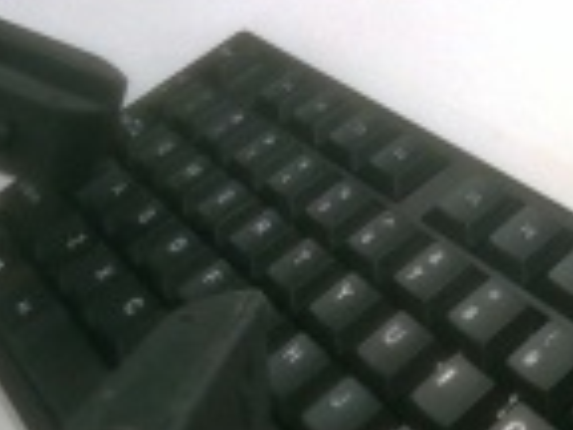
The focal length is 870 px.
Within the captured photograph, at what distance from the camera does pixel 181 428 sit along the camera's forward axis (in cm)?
7.4

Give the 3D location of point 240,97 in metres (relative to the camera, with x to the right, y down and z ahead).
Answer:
(-0.013, -0.037, 0.285)

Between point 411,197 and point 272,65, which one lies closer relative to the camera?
point 411,197

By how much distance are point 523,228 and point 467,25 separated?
134 mm

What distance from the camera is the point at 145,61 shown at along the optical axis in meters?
0.364

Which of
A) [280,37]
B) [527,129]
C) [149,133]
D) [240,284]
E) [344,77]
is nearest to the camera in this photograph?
[240,284]

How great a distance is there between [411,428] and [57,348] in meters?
0.098

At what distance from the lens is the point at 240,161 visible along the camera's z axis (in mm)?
254

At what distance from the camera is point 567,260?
18.5 centimetres

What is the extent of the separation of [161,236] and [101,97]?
0.039 meters

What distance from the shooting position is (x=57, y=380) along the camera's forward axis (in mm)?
220

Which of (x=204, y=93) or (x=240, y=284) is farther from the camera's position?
(x=204, y=93)

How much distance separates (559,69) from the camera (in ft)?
0.901

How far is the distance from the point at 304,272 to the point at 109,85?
0.240ft

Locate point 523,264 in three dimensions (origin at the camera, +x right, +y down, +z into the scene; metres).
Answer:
(0.053, 0.011, 0.189)

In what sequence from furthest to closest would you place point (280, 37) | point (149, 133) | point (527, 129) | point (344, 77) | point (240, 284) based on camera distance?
point (280, 37), point (344, 77), point (149, 133), point (527, 129), point (240, 284)

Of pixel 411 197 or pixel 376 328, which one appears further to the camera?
pixel 411 197

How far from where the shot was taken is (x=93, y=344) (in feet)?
0.751

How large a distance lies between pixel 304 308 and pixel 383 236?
0.085 ft

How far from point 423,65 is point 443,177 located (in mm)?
88

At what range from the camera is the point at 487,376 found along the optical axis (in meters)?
0.171

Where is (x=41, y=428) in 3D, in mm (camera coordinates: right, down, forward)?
(-57, 51, 214)

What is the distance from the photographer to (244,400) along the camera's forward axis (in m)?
0.092
